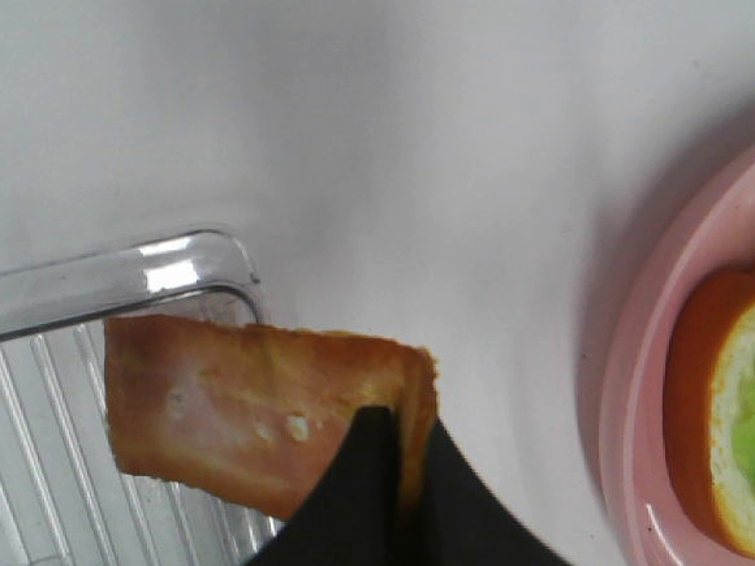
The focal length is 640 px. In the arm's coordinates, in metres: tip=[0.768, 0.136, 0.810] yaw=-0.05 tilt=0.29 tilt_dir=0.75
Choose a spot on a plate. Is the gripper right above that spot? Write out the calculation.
Plate: pixel (751, 214)
Where the gripper would land: (335, 346)
Offset right in the image: about 0.134 m
Offset up in the image: about 0.042 m
Image right, in the arm's axes = (cos(yaw), sin(yaw)) = (cos(-0.05), sin(-0.05)) = (0.999, -0.050)
Image up, in the arm's axes = (-sin(yaw), cos(yaw)) = (0.050, 0.999)
Move = offset right * image right + offset up * image up = 0.134 * (0.999, -0.050) + 0.042 * (0.050, 0.999) = (0.136, 0.035) m
New position = tip + move = (0.768, 0.136) + (0.136, 0.035) = (0.904, 0.171) m
Length of the move = sqrt(0.136^2 + 0.035^2) = 0.140 m
Lined up (within 0.02 m)? 0.140 >= 0.02, so no
